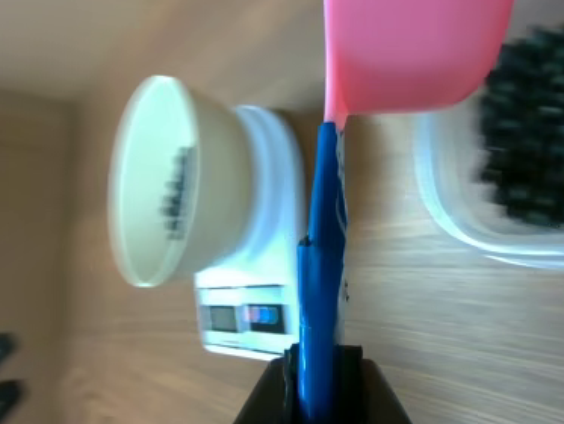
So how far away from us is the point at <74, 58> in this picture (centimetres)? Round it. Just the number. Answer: 92
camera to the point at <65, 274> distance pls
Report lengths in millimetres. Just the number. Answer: 1061
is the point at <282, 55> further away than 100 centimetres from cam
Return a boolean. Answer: false
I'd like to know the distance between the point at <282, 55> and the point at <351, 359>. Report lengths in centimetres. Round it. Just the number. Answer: 39
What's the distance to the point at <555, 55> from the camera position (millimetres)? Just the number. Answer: 198
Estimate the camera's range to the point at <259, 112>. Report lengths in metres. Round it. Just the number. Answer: 0.42
